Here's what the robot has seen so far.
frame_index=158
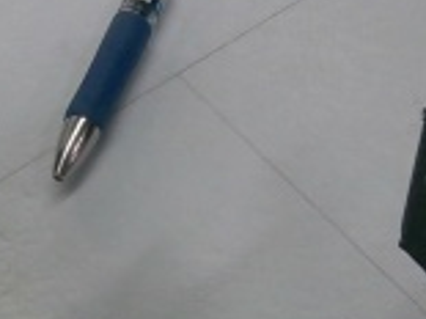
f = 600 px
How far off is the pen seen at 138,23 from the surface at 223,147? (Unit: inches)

About 1.7in

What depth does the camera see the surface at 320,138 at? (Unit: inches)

About 6.4in

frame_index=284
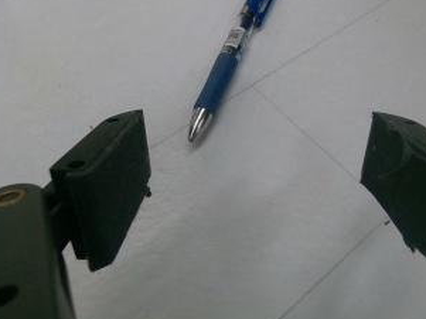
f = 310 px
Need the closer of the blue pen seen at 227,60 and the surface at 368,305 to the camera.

The surface at 368,305

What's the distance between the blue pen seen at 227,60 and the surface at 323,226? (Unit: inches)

About 3.8in

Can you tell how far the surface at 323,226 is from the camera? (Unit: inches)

About 4.9in

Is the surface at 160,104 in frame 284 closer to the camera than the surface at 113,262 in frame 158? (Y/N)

N

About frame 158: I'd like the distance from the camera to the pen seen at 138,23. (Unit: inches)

About 6.6in

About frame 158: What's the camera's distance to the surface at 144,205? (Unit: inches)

About 5.8in

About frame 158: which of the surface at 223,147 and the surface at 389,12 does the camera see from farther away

The surface at 389,12

